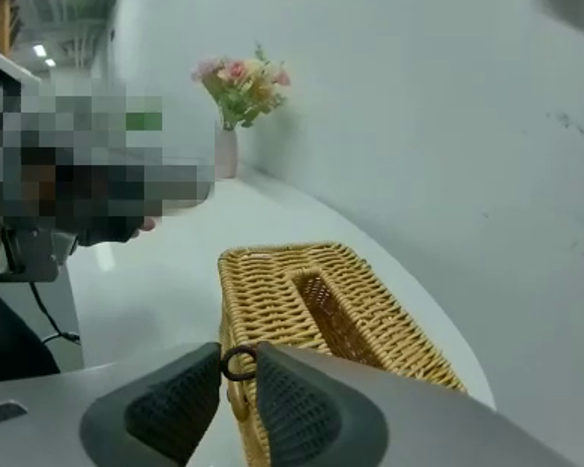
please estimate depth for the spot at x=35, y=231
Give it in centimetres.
around 8.8 cm
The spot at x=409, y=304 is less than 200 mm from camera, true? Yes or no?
no
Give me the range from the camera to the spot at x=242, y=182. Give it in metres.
around 0.606 m
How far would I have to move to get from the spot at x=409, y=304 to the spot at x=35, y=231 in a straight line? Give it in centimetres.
around 43.3 cm
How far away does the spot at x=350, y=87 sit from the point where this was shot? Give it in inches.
around 17.7 in
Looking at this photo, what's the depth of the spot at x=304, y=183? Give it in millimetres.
around 610 mm
